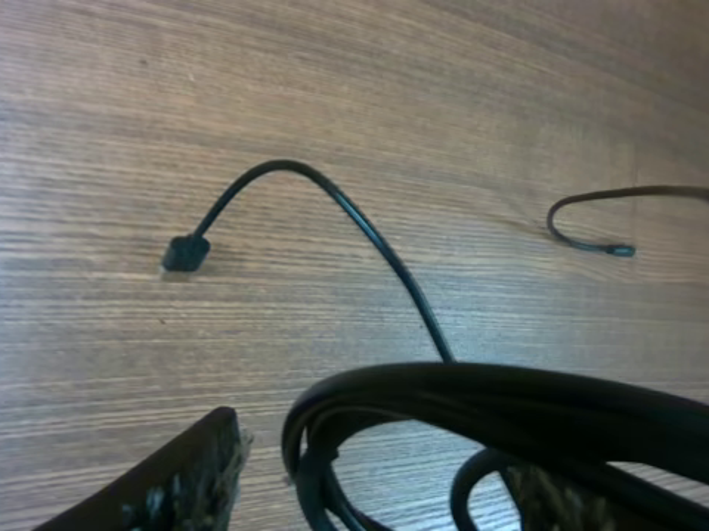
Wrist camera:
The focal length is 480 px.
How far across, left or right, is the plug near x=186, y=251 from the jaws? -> Left by 82 millimetres
